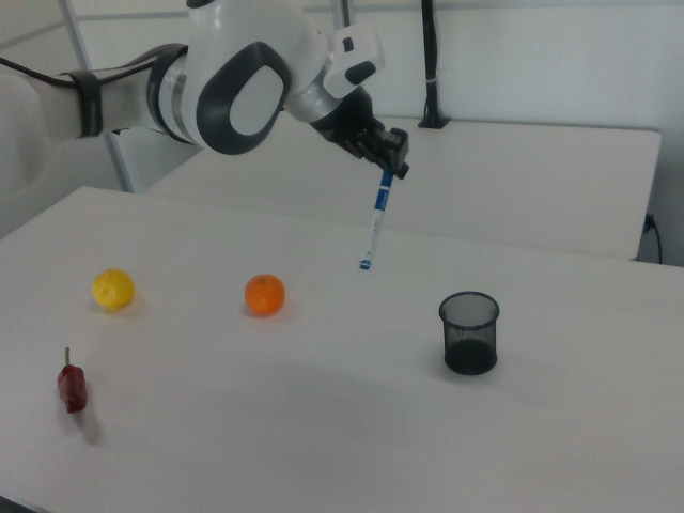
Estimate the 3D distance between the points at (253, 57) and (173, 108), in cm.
9.8
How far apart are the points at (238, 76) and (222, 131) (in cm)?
5.5
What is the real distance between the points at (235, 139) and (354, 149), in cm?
22.8
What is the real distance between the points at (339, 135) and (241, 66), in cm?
17.4
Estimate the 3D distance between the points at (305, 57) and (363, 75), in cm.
7.0
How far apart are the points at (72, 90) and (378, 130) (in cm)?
34.1
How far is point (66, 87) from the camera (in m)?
0.622
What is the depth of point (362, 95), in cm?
75.3
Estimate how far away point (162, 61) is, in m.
0.680
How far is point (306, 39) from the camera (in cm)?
66.7
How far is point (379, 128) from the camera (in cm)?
77.9
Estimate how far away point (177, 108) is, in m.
0.642
